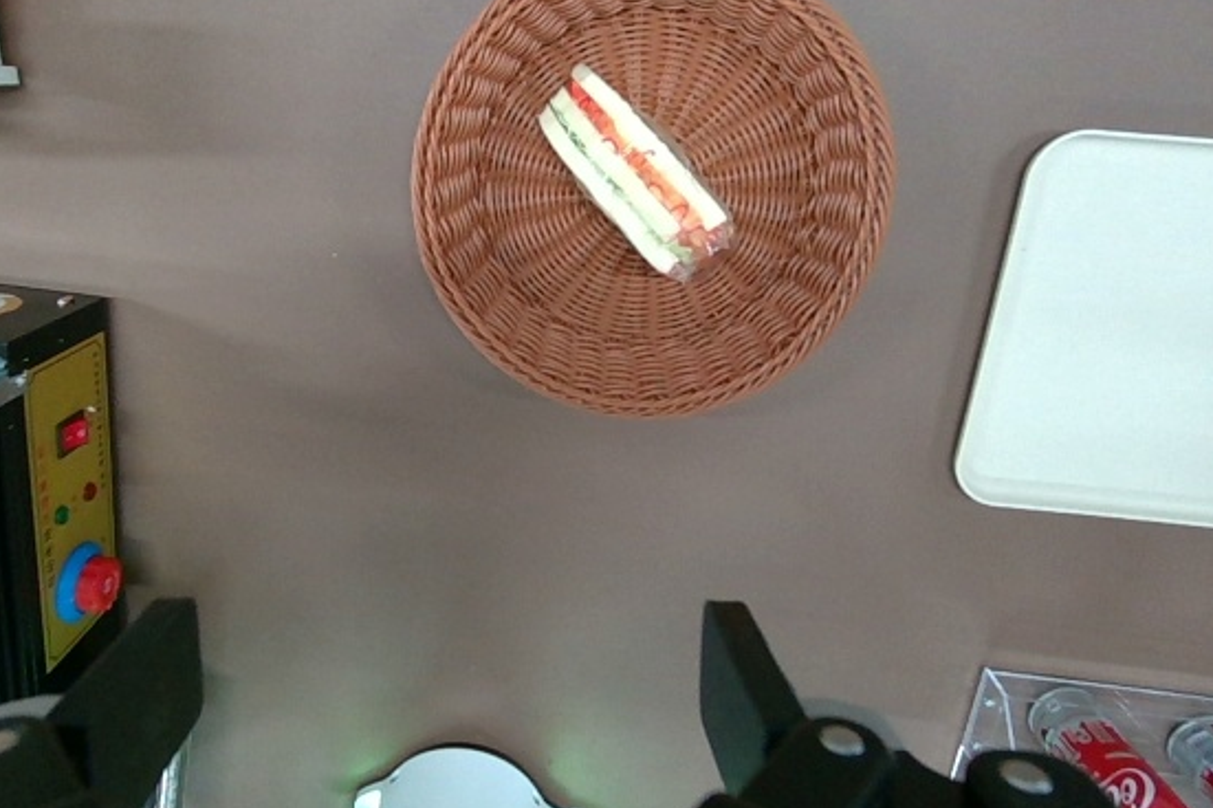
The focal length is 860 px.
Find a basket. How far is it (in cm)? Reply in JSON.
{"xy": [518, 263], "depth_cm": 58.7}
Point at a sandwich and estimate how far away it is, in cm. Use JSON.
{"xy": [635, 177], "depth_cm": 47.9}
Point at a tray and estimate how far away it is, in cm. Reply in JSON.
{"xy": [1108, 331], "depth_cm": 57.6}
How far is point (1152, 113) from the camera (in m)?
0.536
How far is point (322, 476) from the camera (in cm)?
66.4
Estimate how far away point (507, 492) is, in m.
0.654
